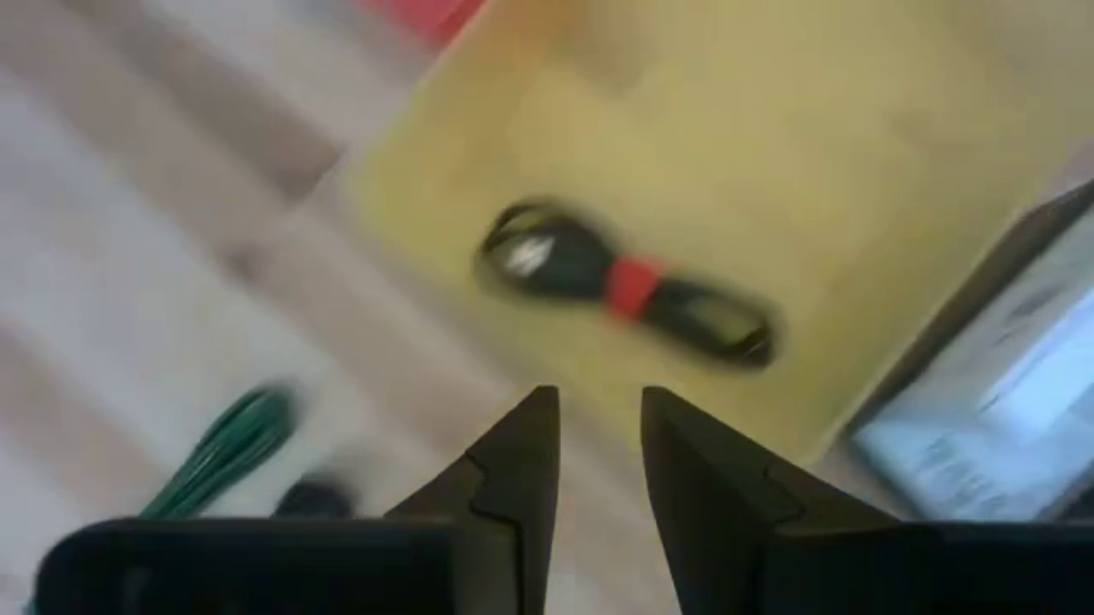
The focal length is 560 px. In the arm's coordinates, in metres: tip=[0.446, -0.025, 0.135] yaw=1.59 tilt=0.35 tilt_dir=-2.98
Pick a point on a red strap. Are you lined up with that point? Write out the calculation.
Red strap: pixel (633, 274)
Where the gripper would land: (590, 346)
Offset right in the picture ≈ 0.017 m
Offset up in the picture ≈ 0.031 m
Picture right, in the arm's axes = (cos(yaw), sin(yaw)) = (cos(1.59), sin(1.59)) = (-0.019, 1.000)
Picture up, in the arm's axes = (-sin(yaw), cos(yaw)) = (-1.000, -0.019)
Move = offset right × picture right + offset up × picture up = 0.017 × (-0.019, 1.000) + 0.031 × (-1.000, -0.019) = (-0.031, 0.016) m
New position = tip + move = (0.446, -0.025) + (-0.031, 0.016) = (0.415, -0.009) m
Length of the move = √((-0.031)² + 0.016²) = 0.035 m
Lined up (within 0.02 m)? 0.035 ≥ 0.02, so no
